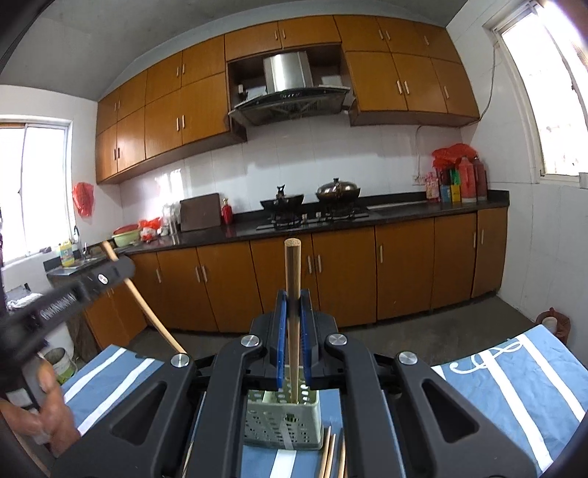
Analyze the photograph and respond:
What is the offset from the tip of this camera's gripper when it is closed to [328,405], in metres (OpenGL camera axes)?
(0.058, -0.246, -0.178)

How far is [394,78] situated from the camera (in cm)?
122.9

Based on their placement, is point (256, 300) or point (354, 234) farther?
point (256, 300)

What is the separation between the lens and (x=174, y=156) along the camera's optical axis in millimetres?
1688

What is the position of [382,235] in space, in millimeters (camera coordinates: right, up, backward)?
(523, 17, -1280)

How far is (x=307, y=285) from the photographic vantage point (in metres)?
1.387

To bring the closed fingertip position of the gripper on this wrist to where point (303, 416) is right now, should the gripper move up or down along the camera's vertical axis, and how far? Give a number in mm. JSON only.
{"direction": "down", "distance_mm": 163}

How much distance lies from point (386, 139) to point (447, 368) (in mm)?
1805

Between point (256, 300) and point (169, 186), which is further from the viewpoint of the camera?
point (169, 186)

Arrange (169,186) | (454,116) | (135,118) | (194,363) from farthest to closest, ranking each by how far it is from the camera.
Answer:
(169,186) → (135,118) → (454,116) → (194,363)

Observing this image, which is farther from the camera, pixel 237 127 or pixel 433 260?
pixel 237 127

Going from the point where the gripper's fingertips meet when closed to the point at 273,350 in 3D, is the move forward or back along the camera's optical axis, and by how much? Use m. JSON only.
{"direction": "back", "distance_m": 0.053}

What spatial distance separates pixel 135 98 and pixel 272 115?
4.452 feet

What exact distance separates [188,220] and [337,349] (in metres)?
2.080

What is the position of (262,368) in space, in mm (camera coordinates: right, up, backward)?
(-11, -45, -68)

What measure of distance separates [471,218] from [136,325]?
8.841ft

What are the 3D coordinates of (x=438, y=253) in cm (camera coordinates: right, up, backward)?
(94.5, -9.9, -126.0)

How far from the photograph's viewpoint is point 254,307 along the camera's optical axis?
1.457 metres

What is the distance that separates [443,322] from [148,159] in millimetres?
2599

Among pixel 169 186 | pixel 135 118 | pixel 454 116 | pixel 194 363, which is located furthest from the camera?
pixel 169 186

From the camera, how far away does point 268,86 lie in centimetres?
140.7

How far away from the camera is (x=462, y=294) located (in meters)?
1.299

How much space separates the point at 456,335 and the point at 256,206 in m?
1.819

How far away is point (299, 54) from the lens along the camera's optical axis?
1306mm

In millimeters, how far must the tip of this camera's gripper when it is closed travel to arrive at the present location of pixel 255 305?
1411

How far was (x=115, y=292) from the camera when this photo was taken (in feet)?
4.340

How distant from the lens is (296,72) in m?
1.344
